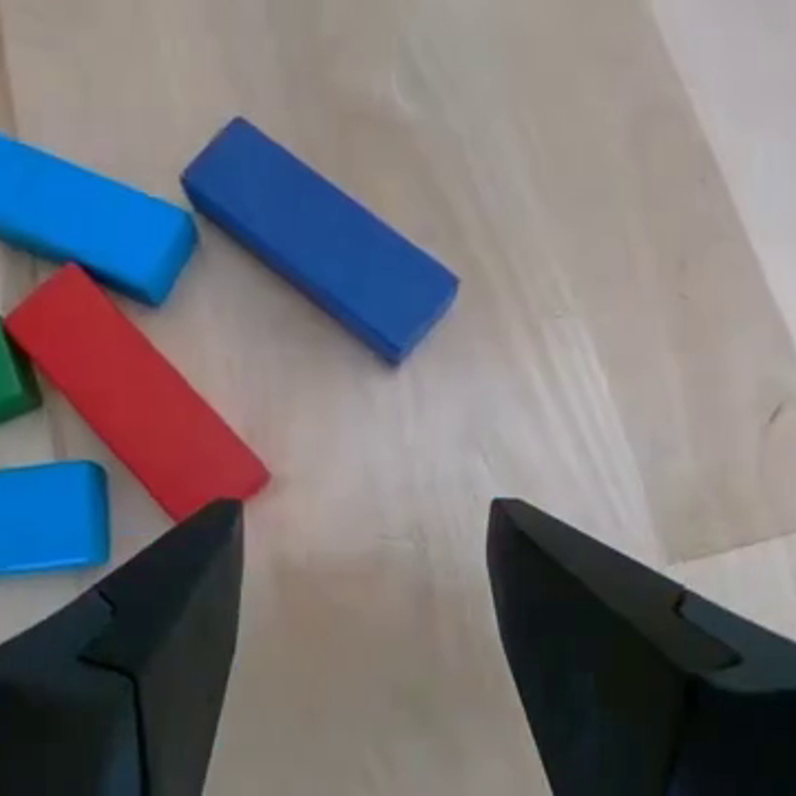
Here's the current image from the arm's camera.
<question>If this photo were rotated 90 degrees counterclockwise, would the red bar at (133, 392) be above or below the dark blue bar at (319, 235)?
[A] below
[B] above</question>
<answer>A</answer>
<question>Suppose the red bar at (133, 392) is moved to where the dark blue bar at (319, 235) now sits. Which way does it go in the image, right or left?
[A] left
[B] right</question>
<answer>B</answer>
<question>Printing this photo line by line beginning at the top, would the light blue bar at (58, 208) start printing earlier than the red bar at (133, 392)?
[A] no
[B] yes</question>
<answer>B</answer>
